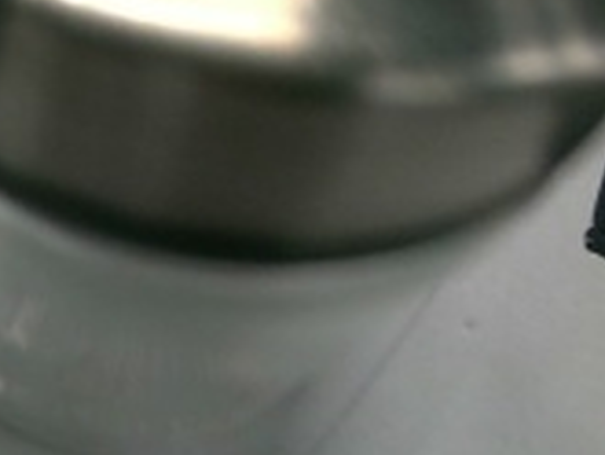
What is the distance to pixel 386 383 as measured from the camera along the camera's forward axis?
0.479 ft

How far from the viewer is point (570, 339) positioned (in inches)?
6.33

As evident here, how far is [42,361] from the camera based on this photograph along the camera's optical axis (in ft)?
0.368

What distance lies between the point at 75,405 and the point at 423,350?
0.063m

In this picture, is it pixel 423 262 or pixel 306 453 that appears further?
pixel 423 262

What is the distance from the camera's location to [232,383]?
131 mm

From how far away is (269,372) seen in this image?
0.136 m

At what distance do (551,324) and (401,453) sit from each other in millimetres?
40

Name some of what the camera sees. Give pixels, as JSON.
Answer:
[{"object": "jar", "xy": [185, 258]}]

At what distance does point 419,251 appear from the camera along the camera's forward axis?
0.516 ft

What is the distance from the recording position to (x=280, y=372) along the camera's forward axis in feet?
0.455

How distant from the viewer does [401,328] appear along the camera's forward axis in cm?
15.1

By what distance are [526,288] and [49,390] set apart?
9.3 cm

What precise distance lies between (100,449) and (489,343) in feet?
0.238

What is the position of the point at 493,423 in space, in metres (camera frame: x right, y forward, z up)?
(0.032, 0.149, -0.033)

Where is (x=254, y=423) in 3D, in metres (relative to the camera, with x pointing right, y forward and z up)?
(-0.008, 0.136, -0.032)
